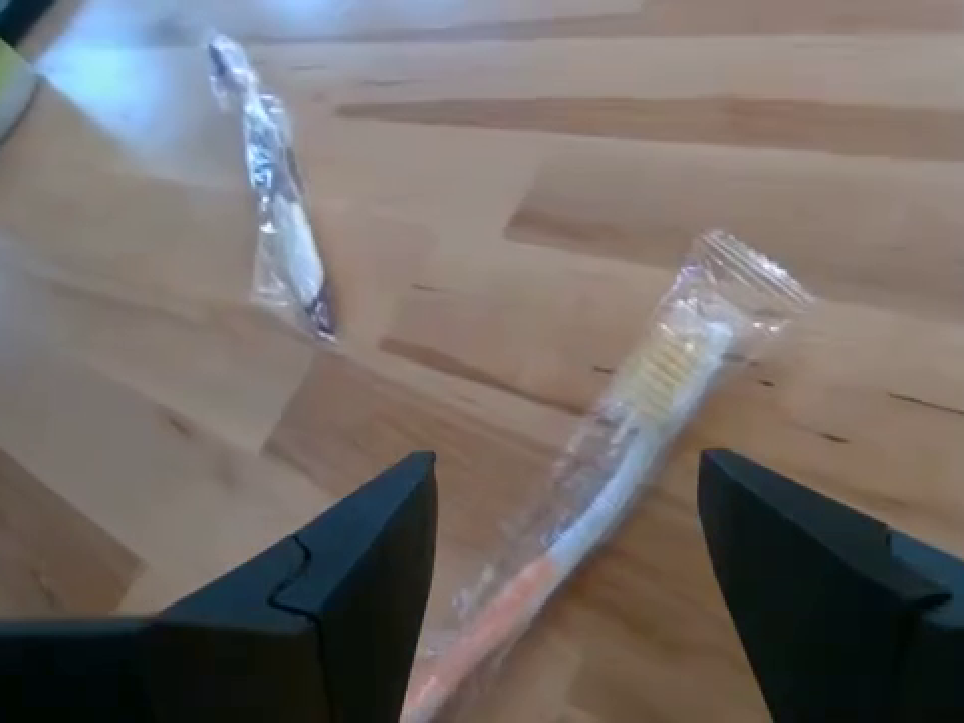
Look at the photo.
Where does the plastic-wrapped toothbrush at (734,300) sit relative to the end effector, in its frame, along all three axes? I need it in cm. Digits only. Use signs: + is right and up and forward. 4.4, 1.3, 6.3
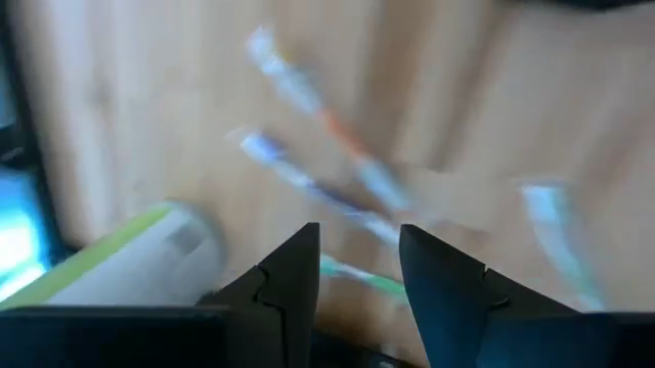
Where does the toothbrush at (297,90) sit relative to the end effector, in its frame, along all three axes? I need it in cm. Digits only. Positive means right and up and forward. -3.7, 3.7, 17.8
